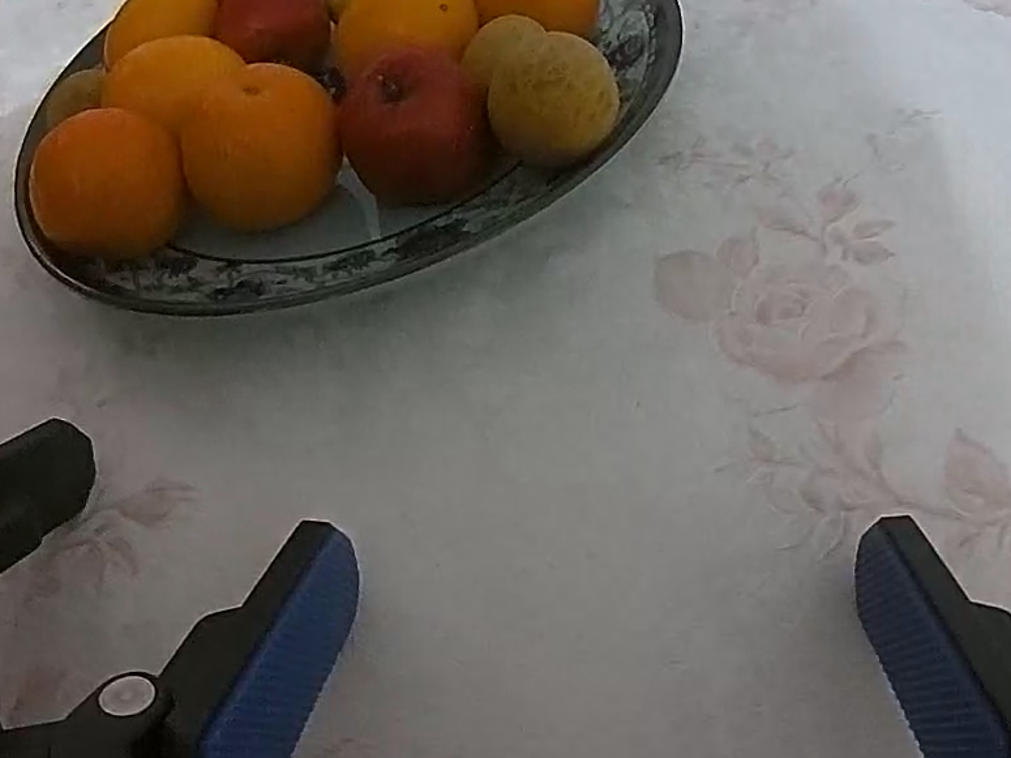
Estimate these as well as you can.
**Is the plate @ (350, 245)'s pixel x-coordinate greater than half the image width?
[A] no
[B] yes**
A

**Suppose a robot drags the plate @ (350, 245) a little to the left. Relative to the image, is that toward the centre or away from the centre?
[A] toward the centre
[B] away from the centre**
B

